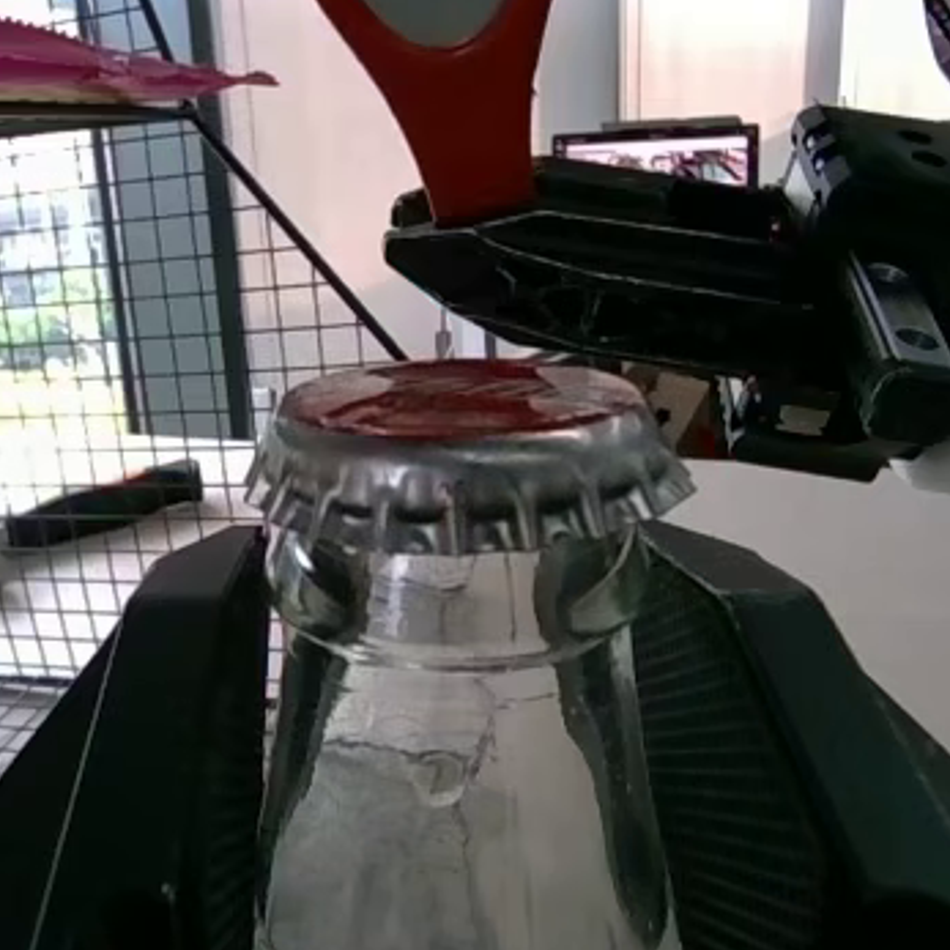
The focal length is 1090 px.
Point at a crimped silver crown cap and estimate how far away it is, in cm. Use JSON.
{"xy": [431, 458], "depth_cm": 7.5}
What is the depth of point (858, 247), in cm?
16.0
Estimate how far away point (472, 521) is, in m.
0.075
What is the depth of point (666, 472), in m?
0.082
